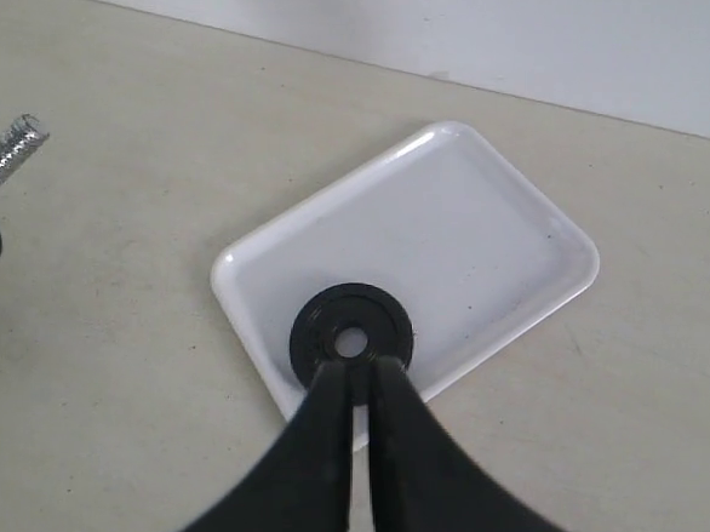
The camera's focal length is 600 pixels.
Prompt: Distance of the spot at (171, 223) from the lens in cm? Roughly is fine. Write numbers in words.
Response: Fifty-four centimetres.

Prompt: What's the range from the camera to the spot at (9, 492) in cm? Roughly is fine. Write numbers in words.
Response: Forty-four centimetres.

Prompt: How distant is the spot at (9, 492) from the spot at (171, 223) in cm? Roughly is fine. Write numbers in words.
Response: Twenty-four centimetres.

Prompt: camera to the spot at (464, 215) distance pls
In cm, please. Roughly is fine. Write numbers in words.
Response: Fifty-one centimetres.

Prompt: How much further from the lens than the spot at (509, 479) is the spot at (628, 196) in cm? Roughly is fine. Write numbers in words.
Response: Nine centimetres.

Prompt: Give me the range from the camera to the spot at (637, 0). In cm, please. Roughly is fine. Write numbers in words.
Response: Forty-three centimetres.

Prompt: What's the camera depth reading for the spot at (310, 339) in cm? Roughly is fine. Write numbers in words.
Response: Forty-six centimetres.

